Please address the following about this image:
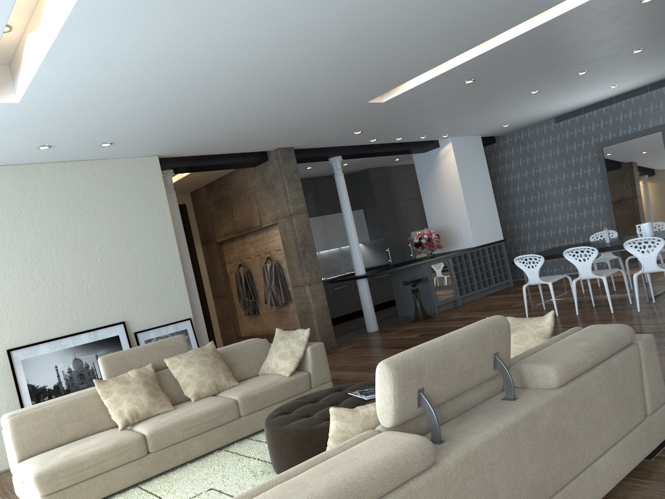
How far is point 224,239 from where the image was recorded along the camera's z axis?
9.71 metres

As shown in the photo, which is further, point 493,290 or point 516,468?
point 493,290

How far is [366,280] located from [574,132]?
4.91m

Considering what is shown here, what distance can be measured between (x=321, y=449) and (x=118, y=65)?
9.68 feet

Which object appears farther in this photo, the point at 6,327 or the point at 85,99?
the point at 6,327

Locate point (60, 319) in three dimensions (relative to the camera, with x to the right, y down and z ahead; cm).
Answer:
(-286, 74, 607)

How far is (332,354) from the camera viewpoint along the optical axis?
806 cm

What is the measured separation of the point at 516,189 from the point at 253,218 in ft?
19.0

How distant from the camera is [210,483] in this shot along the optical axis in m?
3.95

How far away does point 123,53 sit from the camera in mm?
3878

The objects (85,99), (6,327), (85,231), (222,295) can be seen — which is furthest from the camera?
(222,295)

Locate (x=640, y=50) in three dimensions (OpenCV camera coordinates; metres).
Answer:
(3.75, -2.42, 7.00)

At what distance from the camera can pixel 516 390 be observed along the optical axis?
103 inches

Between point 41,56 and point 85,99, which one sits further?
point 85,99

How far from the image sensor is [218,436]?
4630 millimetres

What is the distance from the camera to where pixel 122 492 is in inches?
163

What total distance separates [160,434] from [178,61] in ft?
9.12

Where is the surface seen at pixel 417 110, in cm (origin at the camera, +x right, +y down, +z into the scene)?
(114, -185, 769)

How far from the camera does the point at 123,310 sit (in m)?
6.48

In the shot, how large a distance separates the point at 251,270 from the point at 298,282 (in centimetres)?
141

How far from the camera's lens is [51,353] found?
19.5ft

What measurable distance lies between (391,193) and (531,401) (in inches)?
409

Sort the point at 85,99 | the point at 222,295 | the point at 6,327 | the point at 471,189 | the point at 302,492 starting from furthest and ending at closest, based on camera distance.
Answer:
the point at 471,189 > the point at 222,295 > the point at 6,327 > the point at 85,99 > the point at 302,492
